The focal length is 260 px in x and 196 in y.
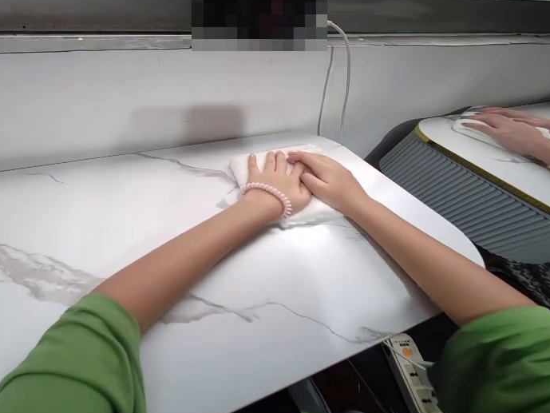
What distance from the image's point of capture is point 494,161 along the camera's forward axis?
1.956 ft

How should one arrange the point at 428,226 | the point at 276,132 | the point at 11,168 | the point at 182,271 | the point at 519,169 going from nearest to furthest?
the point at 182,271 < the point at 11,168 < the point at 428,226 < the point at 276,132 < the point at 519,169

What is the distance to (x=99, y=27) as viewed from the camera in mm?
266

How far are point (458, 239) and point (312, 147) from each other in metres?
0.26

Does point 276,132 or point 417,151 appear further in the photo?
point 417,151

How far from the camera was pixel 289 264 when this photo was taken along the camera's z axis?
0.32m

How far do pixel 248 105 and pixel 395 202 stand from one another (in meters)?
0.31

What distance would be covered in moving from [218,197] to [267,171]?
0.09 meters

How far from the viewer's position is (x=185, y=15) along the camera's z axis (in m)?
0.30

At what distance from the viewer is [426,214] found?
0.44 m

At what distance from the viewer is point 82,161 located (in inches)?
12.53

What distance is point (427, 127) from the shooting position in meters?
0.62

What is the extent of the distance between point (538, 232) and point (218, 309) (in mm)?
591

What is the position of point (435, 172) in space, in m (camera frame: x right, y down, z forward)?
(0.325, -0.099, 0.626)

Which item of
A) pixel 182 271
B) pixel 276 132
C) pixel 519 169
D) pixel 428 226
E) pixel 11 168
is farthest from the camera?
pixel 519 169

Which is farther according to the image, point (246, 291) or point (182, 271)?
point (246, 291)

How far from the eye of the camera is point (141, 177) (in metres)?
0.33

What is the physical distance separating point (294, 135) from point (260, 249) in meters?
0.33

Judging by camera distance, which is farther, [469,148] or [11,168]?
[469,148]

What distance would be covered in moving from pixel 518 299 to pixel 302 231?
18.9 centimetres

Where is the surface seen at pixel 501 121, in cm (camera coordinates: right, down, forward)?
(45.9, -24.1, 63.7)

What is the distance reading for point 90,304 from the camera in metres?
0.17

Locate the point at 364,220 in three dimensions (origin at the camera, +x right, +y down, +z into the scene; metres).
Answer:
(0.100, 0.020, 0.343)
